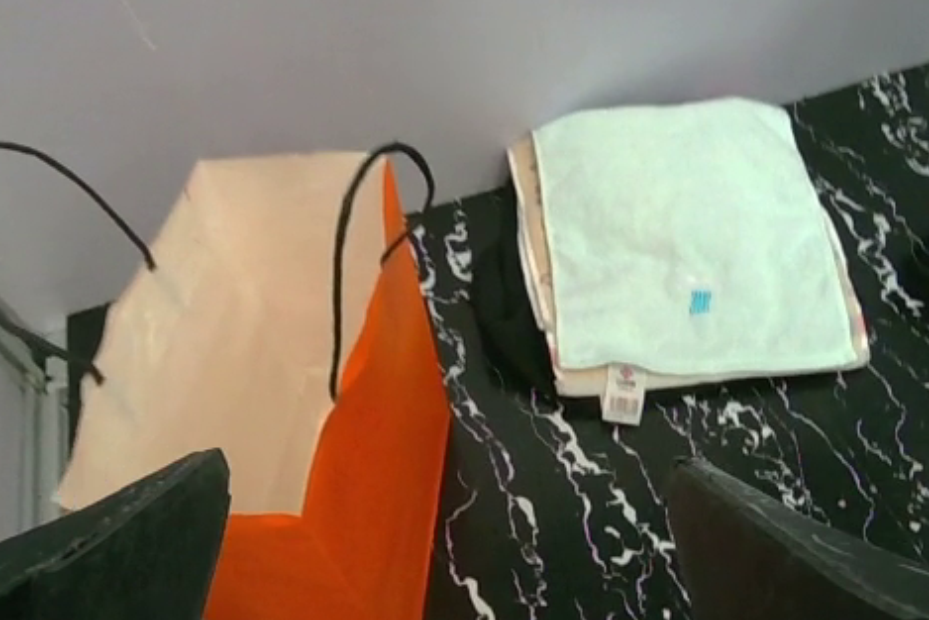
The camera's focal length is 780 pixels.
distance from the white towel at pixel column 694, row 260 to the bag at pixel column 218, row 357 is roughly 39.5 centimeters
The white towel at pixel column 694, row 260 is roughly 23.1 centimeters across.
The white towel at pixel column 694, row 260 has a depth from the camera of 64.7 centimeters.
